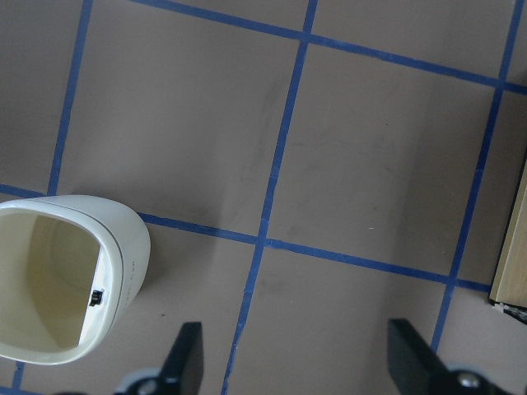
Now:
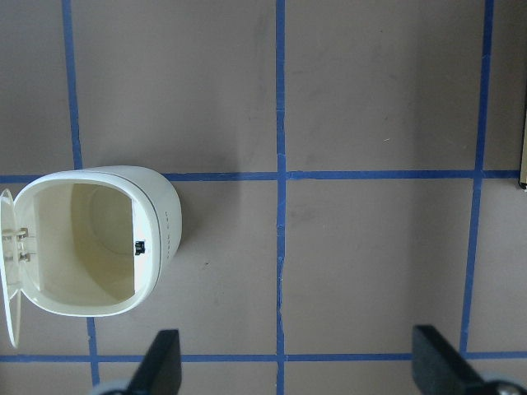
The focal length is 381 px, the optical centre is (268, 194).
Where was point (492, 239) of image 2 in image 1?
[454, 348]
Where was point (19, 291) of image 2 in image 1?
out of view
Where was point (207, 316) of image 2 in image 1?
[149, 370]
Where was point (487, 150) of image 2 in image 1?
[464, 259]
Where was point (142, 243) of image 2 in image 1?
[100, 293]
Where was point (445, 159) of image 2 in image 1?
[423, 259]
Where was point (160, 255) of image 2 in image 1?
[116, 307]
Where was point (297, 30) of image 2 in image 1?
[307, 105]
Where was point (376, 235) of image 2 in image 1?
[342, 321]
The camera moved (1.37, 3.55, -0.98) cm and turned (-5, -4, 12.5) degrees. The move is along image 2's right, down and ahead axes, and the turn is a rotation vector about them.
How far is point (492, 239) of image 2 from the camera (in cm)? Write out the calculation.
In image 1: (454, 348)
Lens distortion: small
Corrected for the turn = (454, 348) rotated by (5, 4, -12.5) degrees = (509, 269)
Shift in y = 269 - 239 = 30 px
Pixels from centre = 269 - 194 = 75 px
Depth = (focal length * move down - pixels from centre * move ahead) / shift = (381 * 3.55 - 75 * (-0.98)) / 30 = (1352.55 - (-73.5)) / 30 = 1426.05 / 30 = 47.5 cm
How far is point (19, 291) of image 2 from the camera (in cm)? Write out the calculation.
In image 1: out of view, so can't triangulate
Estimated depth ≈ 33.2 cm
